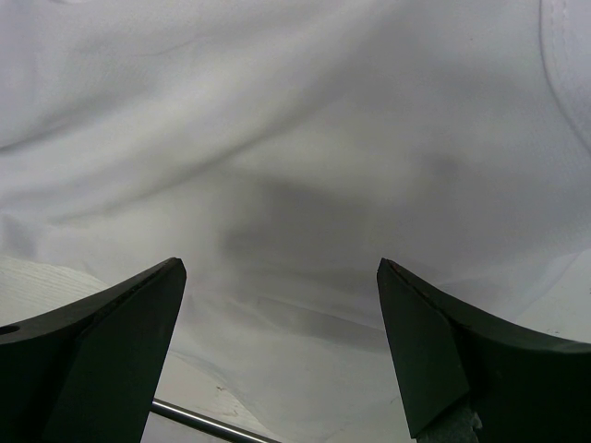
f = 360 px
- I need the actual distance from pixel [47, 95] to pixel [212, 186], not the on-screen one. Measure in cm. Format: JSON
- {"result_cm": 8.5}
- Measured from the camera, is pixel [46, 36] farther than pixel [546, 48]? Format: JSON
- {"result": true}
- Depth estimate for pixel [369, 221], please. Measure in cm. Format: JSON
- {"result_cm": 16.2}
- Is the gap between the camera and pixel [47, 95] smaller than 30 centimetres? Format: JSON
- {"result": true}
